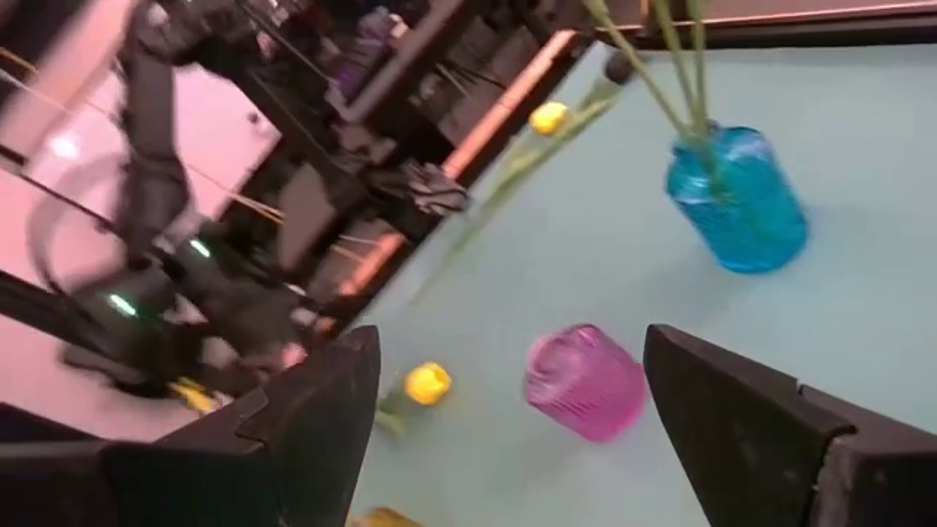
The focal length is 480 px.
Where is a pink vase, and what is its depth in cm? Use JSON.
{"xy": [583, 382], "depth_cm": 30.3}
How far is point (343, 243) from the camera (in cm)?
99.4
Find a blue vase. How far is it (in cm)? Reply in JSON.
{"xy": [740, 205], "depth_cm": 29.2}
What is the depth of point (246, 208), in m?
3.026
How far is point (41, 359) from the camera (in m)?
2.809
